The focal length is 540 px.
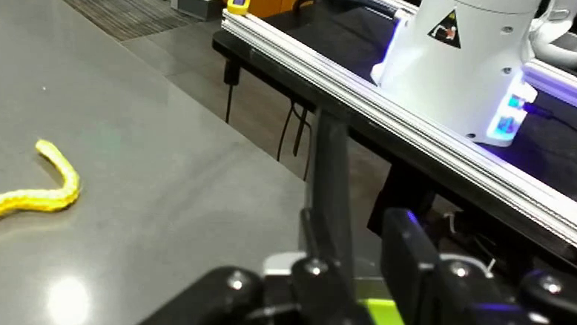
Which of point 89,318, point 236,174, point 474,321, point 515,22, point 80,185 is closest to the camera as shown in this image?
point 474,321

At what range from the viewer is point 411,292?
14.5 cm

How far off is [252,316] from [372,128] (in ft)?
1.702

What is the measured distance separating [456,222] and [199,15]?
2.474 m

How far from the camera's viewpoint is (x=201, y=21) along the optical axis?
2860 millimetres

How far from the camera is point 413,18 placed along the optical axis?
1.990 ft

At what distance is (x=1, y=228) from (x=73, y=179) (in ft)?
0.171

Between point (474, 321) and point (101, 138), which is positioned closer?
point (474, 321)

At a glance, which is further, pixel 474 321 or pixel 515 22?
pixel 515 22

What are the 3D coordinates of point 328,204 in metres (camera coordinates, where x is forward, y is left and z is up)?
(0.166, -0.012, -0.013)

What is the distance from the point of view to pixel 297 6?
34.22 inches

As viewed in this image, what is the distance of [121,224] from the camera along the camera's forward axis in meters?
0.334

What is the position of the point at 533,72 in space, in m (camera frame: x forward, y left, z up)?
(0.751, -0.326, 0.120)

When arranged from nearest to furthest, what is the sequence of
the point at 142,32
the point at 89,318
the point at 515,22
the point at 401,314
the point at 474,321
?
the point at 474,321, the point at 401,314, the point at 89,318, the point at 515,22, the point at 142,32

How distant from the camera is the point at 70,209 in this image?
13.22 inches

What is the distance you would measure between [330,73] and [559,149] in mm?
274

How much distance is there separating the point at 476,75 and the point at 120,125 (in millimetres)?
365

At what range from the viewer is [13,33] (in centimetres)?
49.5

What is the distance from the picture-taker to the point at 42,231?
0.317 meters

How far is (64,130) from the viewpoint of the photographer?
39.8cm

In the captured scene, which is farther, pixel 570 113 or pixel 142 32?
pixel 142 32

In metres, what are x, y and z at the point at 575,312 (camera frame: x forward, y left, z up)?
(0.114, -0.059, -0.031)

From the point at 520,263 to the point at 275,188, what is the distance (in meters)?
0.343
